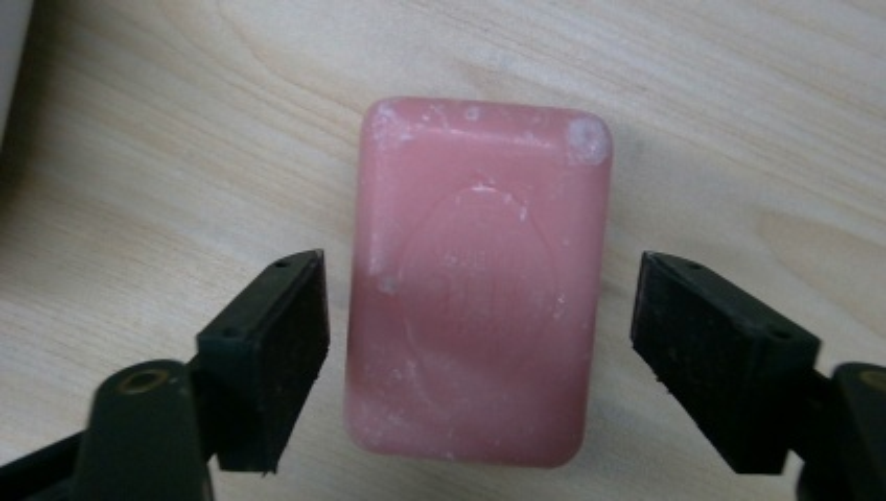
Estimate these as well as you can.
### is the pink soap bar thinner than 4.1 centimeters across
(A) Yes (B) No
(B) No

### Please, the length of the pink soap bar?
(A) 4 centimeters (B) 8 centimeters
(B) 8 centimeters

